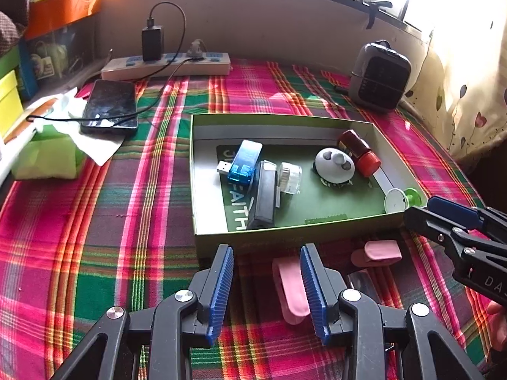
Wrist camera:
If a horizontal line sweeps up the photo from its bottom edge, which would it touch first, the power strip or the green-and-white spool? the green-and-white spool
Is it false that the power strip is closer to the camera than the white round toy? yes
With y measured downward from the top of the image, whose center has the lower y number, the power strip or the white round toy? the power strip
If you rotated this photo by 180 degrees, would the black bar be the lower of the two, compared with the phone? no
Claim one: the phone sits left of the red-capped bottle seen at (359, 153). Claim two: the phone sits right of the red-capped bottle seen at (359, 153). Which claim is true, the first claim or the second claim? the first claim
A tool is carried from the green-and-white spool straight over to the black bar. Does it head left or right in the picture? left
